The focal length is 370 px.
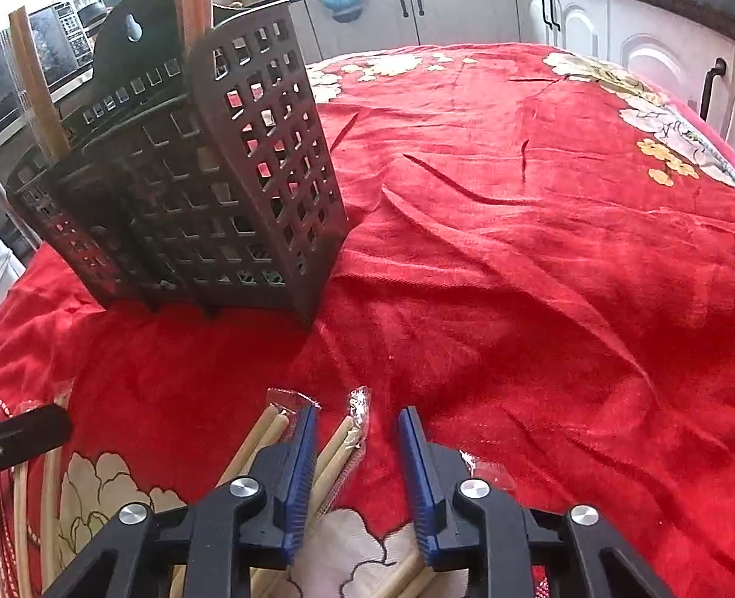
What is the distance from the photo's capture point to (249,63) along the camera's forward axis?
0.321 feet

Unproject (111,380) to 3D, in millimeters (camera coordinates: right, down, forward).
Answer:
(-133, 40, 155)

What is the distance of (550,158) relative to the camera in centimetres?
18.8

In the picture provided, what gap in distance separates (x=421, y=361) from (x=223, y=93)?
108 mm

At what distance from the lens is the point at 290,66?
12.1 cm

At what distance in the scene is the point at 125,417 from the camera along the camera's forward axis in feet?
0.458

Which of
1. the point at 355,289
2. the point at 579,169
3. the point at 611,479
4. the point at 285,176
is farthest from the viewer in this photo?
the point at 579,169

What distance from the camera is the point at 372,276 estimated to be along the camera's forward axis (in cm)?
14.8

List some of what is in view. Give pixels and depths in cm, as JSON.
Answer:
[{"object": "tablecloth", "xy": [572, 267], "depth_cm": 12.6}]

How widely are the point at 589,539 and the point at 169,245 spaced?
0.174 metres

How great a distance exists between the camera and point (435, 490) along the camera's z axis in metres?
0.077

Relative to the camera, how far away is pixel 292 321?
0.511ft

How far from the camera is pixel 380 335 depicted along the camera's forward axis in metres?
0.136

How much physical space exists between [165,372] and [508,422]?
0.481 ft

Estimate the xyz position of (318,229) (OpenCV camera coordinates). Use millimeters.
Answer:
(-21, -30, 156)

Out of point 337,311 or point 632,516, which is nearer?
point 632,516

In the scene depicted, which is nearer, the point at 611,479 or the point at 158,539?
the point at 158,539

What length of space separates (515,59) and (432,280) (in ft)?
1.161
